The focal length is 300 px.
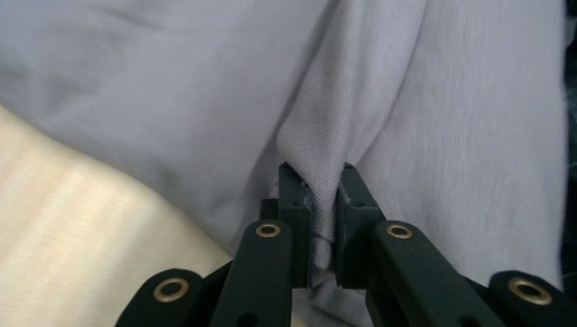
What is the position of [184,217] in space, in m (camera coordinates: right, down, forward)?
(-0.045, 0.023, 0.126)

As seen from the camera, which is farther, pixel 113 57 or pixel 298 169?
pixel 113 57

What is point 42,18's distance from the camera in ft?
0.458

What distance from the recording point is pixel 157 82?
117 millimetres

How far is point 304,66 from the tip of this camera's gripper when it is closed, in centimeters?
4.8

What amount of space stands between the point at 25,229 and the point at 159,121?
7.6 centimetres

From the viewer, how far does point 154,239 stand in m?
0.123

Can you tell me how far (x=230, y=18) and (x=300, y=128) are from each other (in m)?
0.074

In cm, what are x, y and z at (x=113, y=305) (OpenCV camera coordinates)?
(-6.8, 5.6, 11.4)

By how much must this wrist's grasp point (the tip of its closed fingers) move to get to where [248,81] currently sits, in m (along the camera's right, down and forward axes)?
(-0.026, -0.041, 0.007)

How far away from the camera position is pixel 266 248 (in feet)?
0.211

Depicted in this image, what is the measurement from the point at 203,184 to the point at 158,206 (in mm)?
40

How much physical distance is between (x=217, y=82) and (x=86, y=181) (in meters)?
0.073

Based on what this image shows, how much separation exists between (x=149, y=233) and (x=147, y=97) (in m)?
0.056

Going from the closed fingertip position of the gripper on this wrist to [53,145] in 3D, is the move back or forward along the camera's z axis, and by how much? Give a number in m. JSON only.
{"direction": "forward", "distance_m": 0.019}

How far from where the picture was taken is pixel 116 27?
128mm

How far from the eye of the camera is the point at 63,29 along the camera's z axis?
128 mm

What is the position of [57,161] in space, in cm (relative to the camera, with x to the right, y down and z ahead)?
(-10.2, -0.1, 13.0)

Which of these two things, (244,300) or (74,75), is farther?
(74,75)

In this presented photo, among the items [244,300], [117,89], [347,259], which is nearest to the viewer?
[244,300]

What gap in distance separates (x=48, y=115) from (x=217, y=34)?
0.073 m

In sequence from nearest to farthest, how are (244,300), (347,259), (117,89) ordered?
(244,300) → (347,259) → (117,89)

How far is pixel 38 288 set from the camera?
11.5cm

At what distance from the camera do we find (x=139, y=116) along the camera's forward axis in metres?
0.108

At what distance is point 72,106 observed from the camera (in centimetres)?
10.9

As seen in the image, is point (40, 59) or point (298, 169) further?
point (40, 59)

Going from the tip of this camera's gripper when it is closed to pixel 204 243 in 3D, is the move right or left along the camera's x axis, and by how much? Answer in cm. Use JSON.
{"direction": "left", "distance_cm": 4.3}
